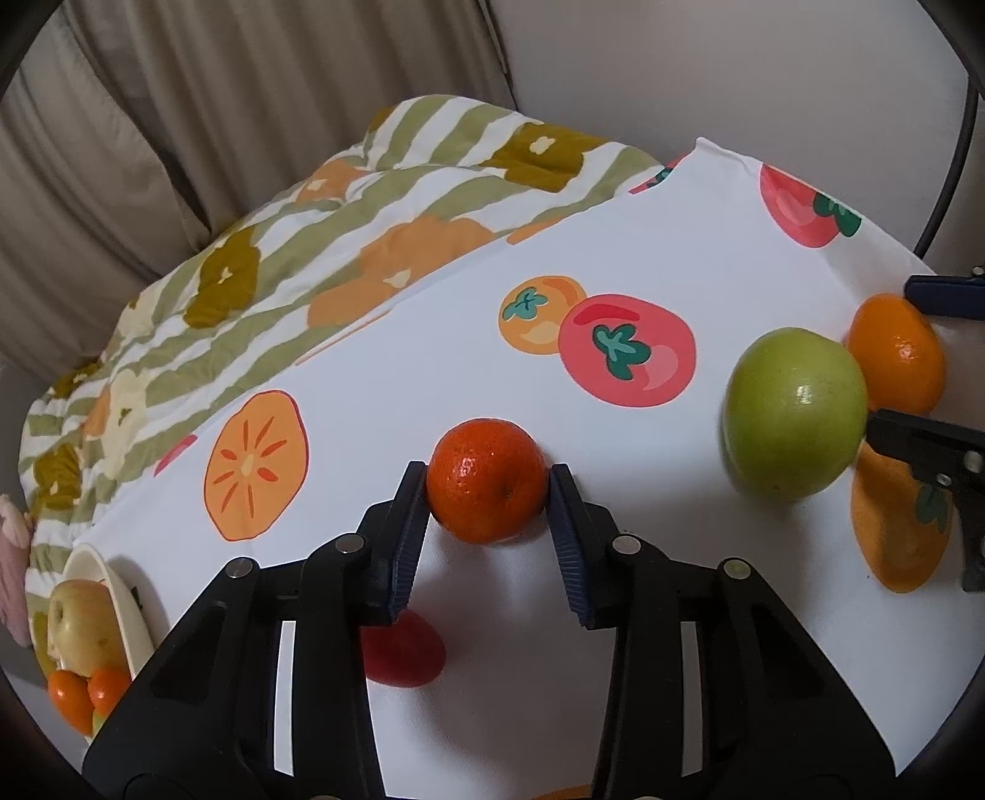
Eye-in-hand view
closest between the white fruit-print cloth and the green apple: green apple
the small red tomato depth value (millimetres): 88
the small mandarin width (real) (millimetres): 36
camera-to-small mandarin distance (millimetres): 101
